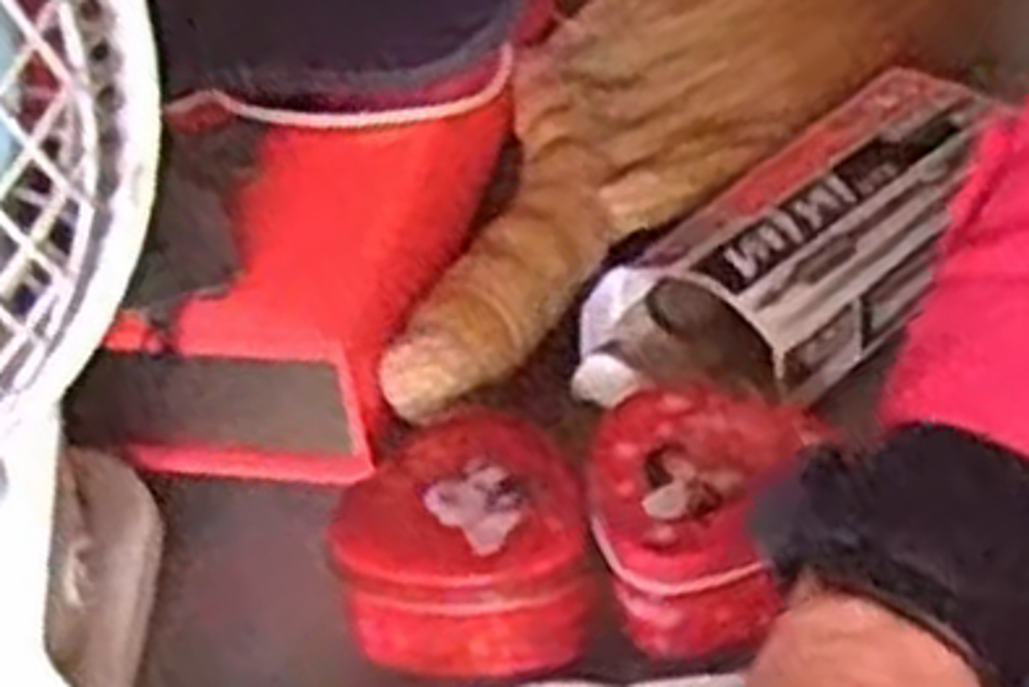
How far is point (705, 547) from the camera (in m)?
0.539
